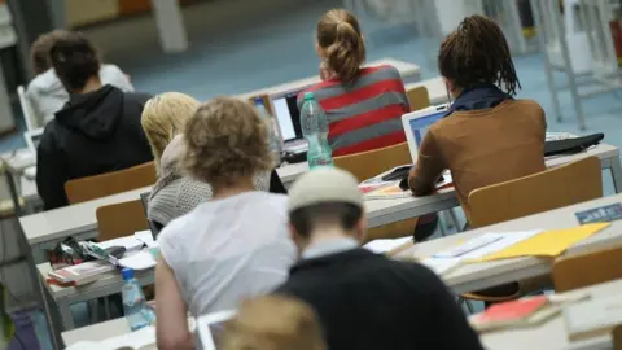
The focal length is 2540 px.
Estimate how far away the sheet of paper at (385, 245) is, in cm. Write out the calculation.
Edge pixels: (363, 247), (413, 242)
Real span: about 16.2 cm
Span in the image = sqrt((413 - 363)^2 + (247 - 242)^2) = 50 px
Distance from the camera = focal length * real span / span in the image = 2540 * 16.2 / 50 = 823.0 cm
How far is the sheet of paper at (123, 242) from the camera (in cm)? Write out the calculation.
Edge pixels: (101, 248), (142, 241)
Real span: about 16.6 cm
Span in the image = sqrt((142 - 101)^2 + (248 - 241)^2) = 42 px
Distance from the camera = focal length * real span / span in the image = 2540 * 16.6 / 42 = 1003.9 cm
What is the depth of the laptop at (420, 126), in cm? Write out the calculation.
Edge pixels: (448, 104), (412, 161)
Real span: about 27.6 cm
Span in the image = sqrt((448 - 412)^2 + (161 - 104)^2) = 67 px
Distance from the camera = focal length * real span / span in the image = 2540 * 27.6 / 67 = 1046.3 cm
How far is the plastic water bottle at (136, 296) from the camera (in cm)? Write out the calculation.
Edge pixels: (122, 268), (146, 326)
Real span: about 21.2 cm
Span in the image = sqrt((146 - 122)^2 + (326 - 268)^2) = 63 px
Distance from the camera = focal length * real span / span in the image = 2540 * 21.2 / 63 = 854.7 cm
